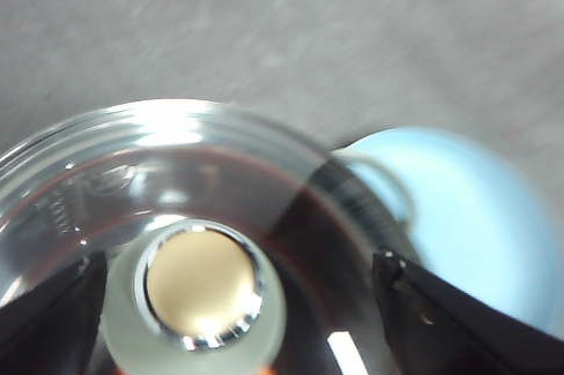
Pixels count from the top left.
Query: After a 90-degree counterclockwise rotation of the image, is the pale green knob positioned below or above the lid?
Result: above
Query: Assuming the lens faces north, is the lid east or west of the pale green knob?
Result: west
